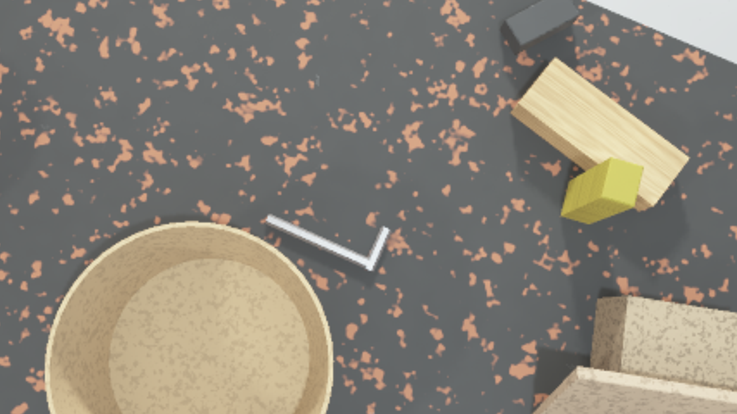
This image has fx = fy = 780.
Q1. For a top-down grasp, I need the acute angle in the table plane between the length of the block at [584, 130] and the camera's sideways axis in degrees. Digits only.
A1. 39

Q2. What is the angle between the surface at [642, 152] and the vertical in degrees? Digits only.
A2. 90

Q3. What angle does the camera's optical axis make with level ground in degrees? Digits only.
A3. 81

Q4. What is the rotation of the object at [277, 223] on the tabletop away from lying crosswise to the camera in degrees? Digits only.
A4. 24

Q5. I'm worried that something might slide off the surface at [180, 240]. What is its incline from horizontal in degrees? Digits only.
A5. 81

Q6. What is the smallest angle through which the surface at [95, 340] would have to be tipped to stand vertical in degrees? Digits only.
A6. 10

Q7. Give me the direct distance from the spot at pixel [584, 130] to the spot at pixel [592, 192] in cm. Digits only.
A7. 5

